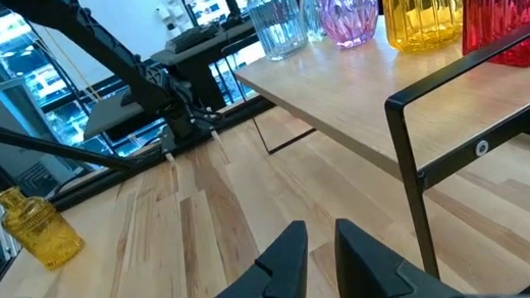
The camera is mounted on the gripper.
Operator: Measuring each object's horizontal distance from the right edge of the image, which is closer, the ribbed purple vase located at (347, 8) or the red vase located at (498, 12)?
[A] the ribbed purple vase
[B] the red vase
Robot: [B] the red vase
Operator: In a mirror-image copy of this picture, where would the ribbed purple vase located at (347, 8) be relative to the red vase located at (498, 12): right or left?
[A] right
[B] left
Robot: [A] right
